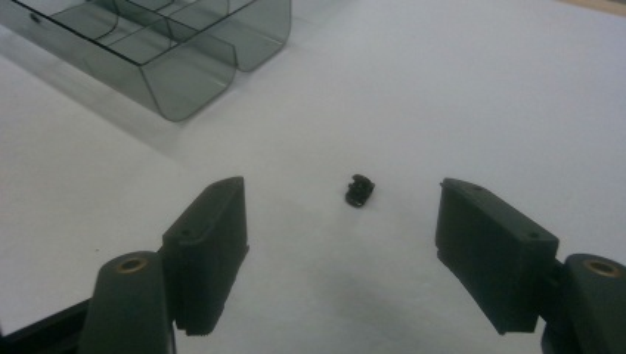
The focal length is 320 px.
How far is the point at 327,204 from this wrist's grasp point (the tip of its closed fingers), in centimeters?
5.0

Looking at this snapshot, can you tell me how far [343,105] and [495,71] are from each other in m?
0.123

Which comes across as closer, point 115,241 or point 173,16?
point 115,241

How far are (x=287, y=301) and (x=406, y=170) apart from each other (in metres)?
0.094

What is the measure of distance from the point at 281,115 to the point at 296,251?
0.090 metres

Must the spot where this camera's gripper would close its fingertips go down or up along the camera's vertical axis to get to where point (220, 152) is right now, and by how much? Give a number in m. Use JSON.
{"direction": "up", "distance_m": 0.020}

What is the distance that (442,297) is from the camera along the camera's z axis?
0.136 m

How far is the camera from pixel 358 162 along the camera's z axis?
0.178m

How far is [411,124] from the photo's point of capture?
19.8cm

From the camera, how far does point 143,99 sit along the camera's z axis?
0.174 meters

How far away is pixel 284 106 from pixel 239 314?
4.94 inches

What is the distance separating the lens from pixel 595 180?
0.578ft

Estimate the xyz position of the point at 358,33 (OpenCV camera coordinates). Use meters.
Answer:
(0.037, -0.117, 0.260)

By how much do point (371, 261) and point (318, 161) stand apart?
0.062 meters

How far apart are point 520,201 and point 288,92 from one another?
5.88 inches

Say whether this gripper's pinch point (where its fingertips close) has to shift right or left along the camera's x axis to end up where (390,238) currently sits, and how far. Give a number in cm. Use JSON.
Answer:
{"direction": "right", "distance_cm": 2.8}

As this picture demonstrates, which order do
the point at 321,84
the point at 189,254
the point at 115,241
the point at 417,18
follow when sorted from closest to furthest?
the point at 189,254
the point at 115,241
the point at 321,84
the point at 417,18

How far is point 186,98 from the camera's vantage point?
0.185m

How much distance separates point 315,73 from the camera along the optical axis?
226 mm

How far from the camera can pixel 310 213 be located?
0.519 feet

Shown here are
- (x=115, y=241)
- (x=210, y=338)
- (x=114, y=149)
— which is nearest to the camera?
(x=210, y=338)

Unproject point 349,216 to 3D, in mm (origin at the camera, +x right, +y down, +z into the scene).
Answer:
(18, 19, 158)

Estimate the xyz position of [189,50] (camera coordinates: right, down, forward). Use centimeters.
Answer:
(-6.5, -6.7, 17.0)

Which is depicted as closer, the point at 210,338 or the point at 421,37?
the point at 210,338

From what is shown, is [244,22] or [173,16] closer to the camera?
[244,22]

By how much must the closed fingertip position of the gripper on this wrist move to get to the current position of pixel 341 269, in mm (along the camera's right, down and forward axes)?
(4, 34, 29)

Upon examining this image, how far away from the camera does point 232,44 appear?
0.194m
